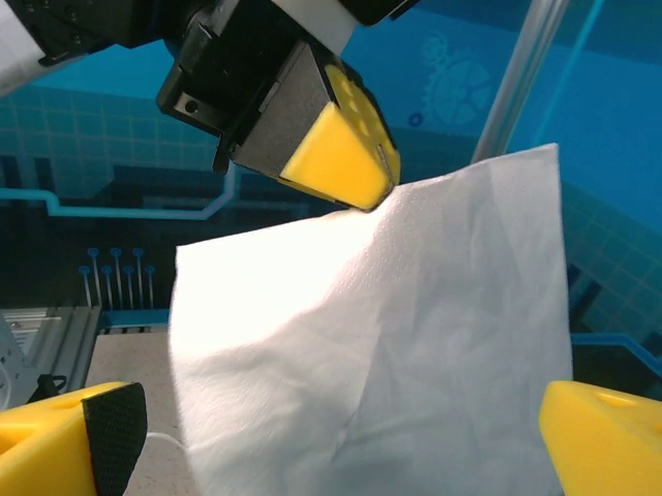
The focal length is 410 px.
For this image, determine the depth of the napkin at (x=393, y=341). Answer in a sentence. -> The camera is separated from the napkin at (x=393, y=341) by 0.170 m.
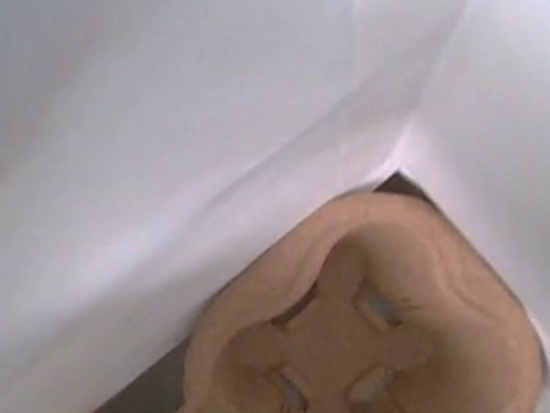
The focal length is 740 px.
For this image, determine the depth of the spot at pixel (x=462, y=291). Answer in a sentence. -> The camera is separated from the spot at pixel (x=462, y=291) by 0.237 m.
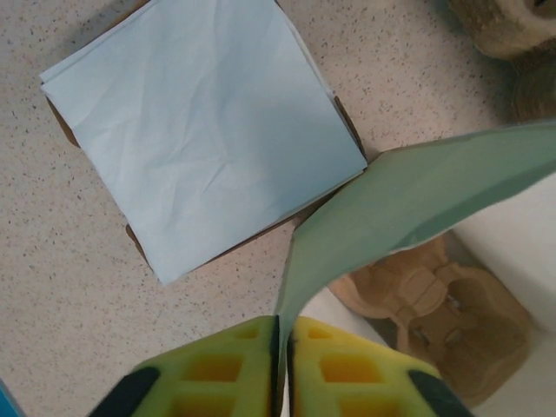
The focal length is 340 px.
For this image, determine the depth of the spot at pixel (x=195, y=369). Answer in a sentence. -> The camera is separated from the spot at pixel (x=195, y=369) by 0.066 m.
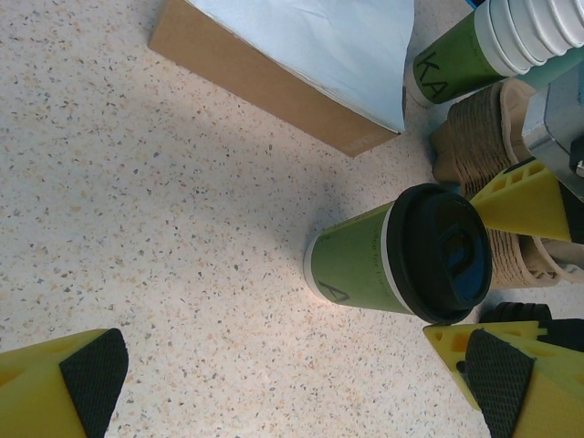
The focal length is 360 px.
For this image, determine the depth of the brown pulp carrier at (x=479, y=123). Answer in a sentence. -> The camera is separated from the brown pulp carrier at (x=479, y=123) by 0.360 m.
